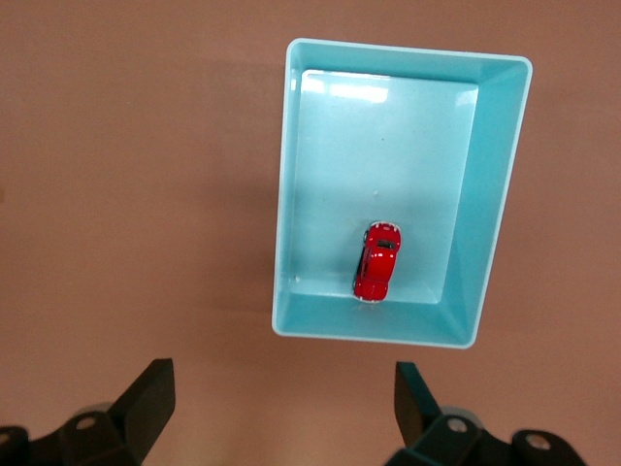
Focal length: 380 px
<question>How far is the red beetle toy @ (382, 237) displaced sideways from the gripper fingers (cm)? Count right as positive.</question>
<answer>10.3</answer>
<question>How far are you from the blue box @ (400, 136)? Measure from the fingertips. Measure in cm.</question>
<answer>38.6</answer>
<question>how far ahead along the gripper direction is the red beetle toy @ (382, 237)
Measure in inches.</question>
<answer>12.6</answer>
